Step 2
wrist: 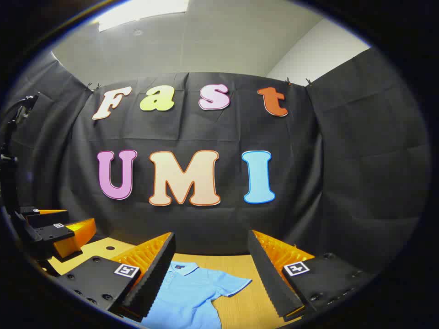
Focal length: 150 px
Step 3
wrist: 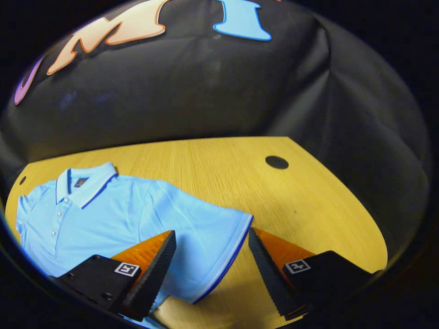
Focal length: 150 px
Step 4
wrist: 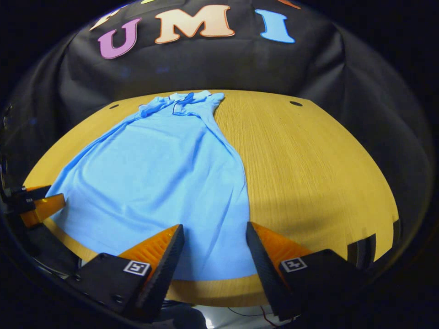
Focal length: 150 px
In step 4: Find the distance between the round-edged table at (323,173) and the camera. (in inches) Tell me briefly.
Maybe 8.5 inches.
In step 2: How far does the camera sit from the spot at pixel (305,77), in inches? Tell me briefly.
It's about 46.1 inches away.
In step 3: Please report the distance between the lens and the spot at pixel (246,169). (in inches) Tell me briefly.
Depth: 10.6 inches.
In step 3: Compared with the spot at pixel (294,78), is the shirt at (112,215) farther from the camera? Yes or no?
no
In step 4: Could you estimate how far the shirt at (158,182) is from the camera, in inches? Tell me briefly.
Estimated at 7.9 inches.
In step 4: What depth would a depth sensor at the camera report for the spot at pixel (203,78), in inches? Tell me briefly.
The depth is 22.2 inches.
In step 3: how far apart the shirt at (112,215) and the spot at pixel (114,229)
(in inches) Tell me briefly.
About 1.0 inches, straight-line.
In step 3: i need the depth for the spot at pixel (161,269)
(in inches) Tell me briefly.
It's roughly 2.9 inches from the lens.
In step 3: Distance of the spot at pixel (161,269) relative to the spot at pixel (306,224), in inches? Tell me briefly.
roughly 7.8 inches
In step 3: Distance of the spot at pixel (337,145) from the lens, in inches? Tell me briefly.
It's roughly 19.5 inches from the lens.
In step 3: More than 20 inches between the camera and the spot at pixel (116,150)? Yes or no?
no
